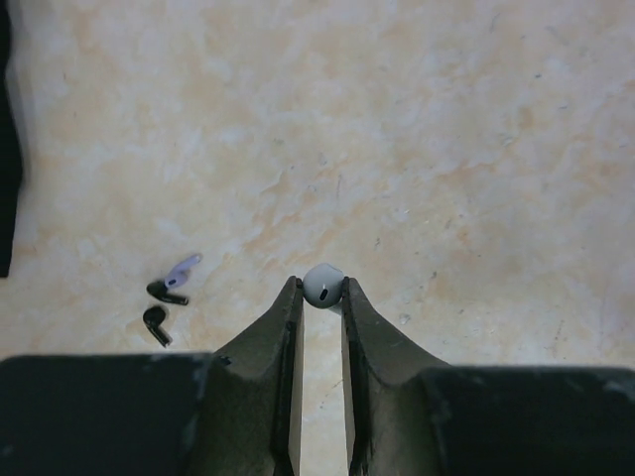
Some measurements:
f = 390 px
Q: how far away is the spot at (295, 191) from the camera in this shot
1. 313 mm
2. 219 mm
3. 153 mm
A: 1
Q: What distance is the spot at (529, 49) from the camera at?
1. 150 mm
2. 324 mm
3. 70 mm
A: 2
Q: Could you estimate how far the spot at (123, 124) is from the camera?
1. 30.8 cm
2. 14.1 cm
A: 1
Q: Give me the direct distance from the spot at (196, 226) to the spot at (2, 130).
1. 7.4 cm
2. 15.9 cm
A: 2
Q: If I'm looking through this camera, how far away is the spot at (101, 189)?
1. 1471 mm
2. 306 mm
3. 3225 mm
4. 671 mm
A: 2
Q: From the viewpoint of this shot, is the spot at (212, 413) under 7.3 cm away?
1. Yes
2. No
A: 1
